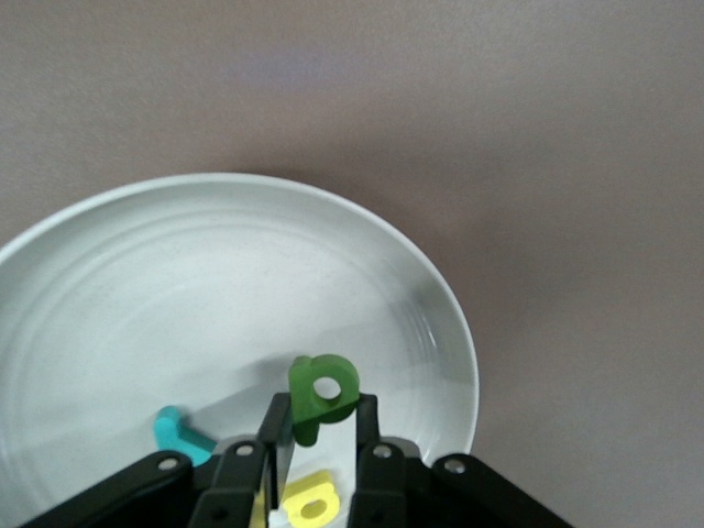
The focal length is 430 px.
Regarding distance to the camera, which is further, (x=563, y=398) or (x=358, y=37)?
(x=563, y=398)

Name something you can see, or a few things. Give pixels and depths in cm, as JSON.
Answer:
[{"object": "beige plate", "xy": [220, 276], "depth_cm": 16.1}]

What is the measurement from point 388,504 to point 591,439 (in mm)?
199

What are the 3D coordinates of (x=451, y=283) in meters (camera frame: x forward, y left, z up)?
(0.193, -0.044, -0.008)

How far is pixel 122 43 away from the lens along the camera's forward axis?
141 millimetres

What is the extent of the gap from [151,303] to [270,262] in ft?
0.151

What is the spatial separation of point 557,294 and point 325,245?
12.1 cm

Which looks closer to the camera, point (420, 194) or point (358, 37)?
point (358, 37)

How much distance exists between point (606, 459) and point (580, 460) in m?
0.019

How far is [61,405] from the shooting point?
157mm

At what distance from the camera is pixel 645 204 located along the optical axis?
0.209 meters

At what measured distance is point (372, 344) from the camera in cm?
18.3

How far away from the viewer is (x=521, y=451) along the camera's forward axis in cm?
22.7

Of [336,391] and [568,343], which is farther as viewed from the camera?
[568,343]

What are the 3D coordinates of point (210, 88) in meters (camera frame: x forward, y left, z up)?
(0.151, 0.051, 0.063)

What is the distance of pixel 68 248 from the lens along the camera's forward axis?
13.7 centimetres

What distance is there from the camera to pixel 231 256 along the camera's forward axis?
0.524ft

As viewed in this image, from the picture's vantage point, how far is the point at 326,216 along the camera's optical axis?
155 millimetres
